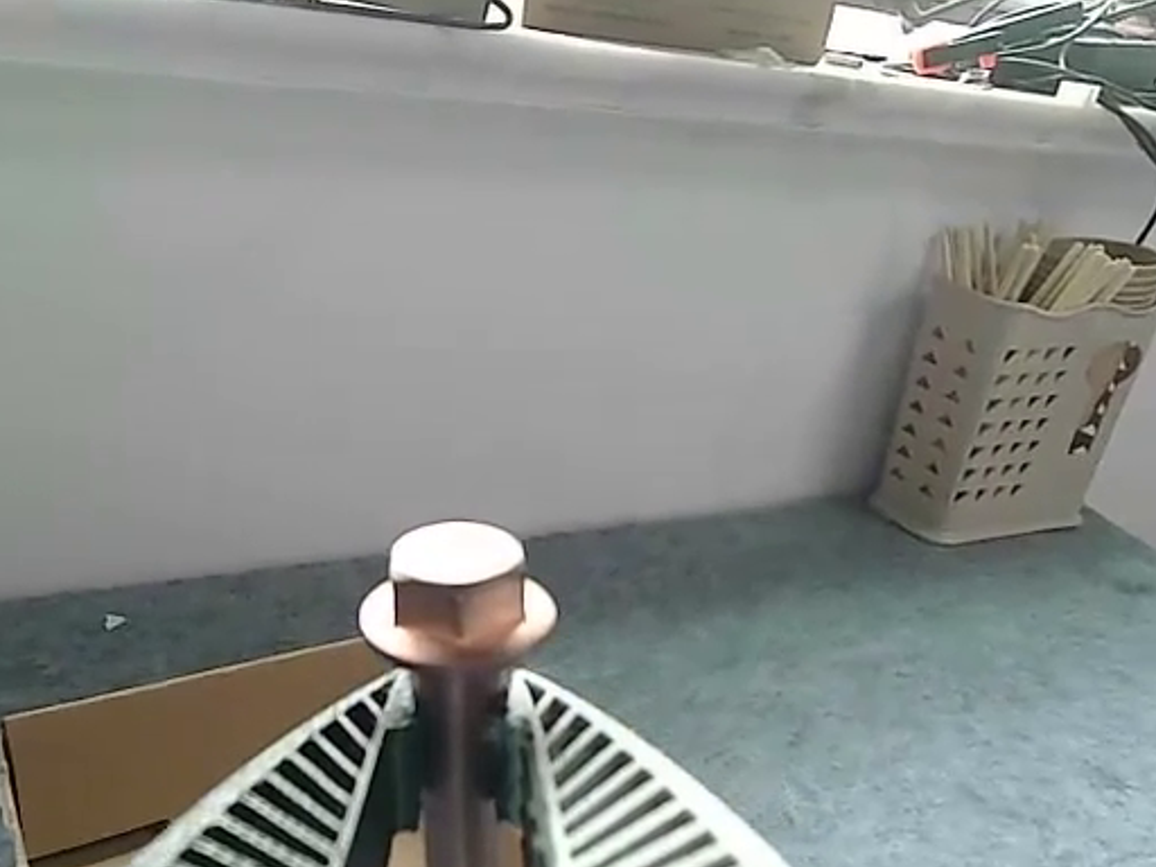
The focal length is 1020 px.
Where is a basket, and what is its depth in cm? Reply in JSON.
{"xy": [1017, 391], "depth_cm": 58.9}
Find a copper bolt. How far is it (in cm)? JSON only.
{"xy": [454, 612], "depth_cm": 11.5}
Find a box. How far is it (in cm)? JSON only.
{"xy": [98, 771], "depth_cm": 35.1}
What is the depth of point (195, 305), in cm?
45.7
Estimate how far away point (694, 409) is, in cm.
60.0
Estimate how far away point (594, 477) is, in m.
0.60
